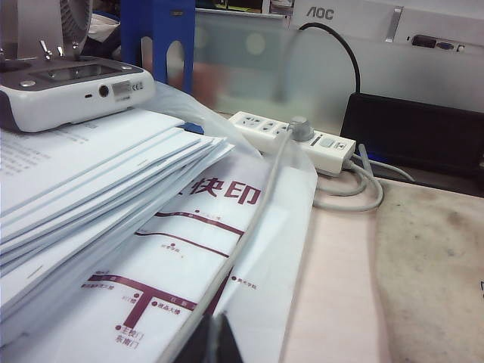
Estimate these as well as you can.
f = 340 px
Operator: Along the direction of approach, how far does the power strip at pixel 291,139 lie ahead of the tips? Use a full sentence.
Robot: To be level with the power strip at pixel 291,139, the gripper must still advance 398 mm.
Operator: Gripper needs to go left or right to reach the power strip at pixel 291,139? Use a full sentence.
Robot: Horizontally, the power strip at pixel 291,139 is offset from the gripper to the right.
